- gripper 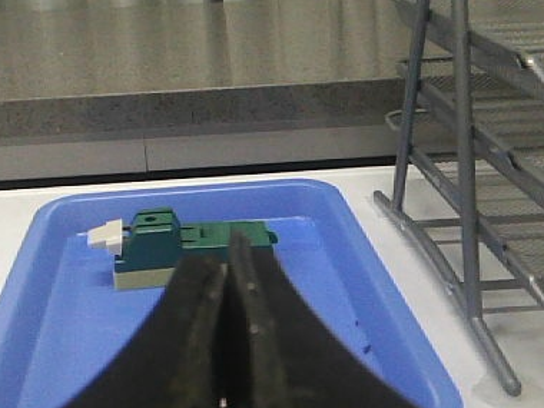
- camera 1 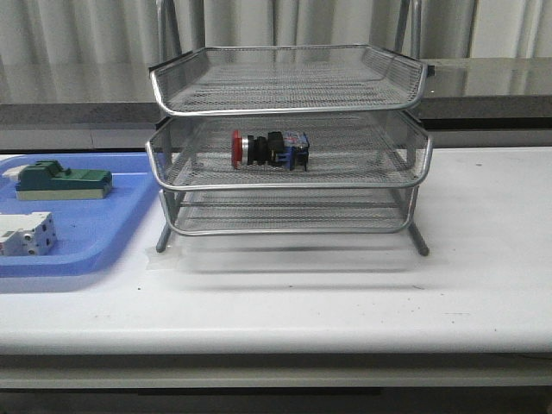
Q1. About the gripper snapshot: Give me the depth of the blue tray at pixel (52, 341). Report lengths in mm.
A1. Depth: 470 mm.

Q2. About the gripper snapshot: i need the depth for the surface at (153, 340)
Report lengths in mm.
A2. About 91 mm from the camera.

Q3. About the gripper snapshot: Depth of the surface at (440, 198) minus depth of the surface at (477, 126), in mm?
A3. It's 221 mm deeper.

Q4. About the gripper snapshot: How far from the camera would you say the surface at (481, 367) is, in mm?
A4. That's 451 mm.

